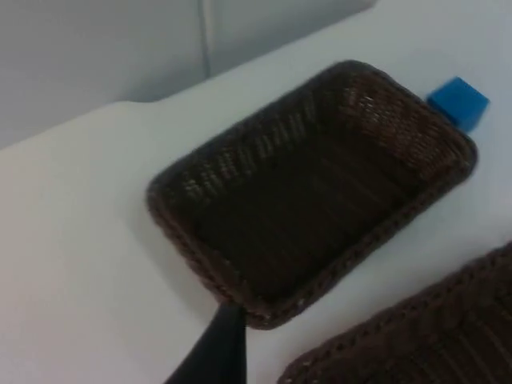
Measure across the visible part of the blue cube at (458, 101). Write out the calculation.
Real span ≈ 5.8 cm
Edges: (440, 86), (480, 119)
Span in the image = √((480 - 440)² + (119 - 86)²) = 52 px
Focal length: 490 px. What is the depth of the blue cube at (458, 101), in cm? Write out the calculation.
Distance from the camera = focal length · real span / span in the image = 490 · 5.8 / 52 = 54.7 cm
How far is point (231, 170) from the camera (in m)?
0.51
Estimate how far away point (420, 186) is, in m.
0.52
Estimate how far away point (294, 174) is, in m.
0.54
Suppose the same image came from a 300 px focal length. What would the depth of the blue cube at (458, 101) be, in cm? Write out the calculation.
Distance from the camera = focal length · real span / span in the image = 300 · 5.8 / 52 = 33.5 cm
